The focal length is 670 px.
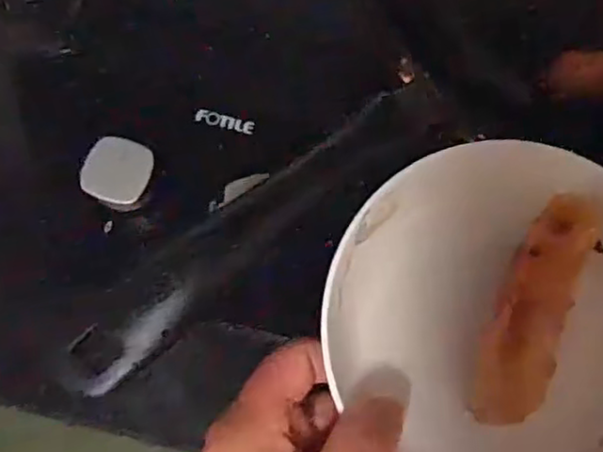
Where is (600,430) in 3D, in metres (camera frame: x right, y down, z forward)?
(0.122, 0.084, 0.262)

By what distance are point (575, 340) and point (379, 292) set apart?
0.288 feet

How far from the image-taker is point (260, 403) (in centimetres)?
24.0

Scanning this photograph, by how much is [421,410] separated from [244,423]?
0.081 m

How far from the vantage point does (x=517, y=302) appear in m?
0.261

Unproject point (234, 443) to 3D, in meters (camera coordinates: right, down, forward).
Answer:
(-0.023, 0.074, 0.233)

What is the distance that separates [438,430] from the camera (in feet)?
0.903

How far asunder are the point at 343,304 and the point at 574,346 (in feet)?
0.334

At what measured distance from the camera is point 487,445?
0.274 m

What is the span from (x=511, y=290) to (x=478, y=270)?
0.021 metres

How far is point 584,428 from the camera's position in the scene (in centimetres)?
26.7

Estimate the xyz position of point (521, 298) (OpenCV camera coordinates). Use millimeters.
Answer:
(88, 29, 261)

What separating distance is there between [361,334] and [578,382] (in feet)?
0.312

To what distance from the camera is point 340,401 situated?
25.2cm

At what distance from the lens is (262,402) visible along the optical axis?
241mm

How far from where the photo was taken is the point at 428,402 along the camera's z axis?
0.277m

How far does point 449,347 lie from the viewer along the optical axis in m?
0.281
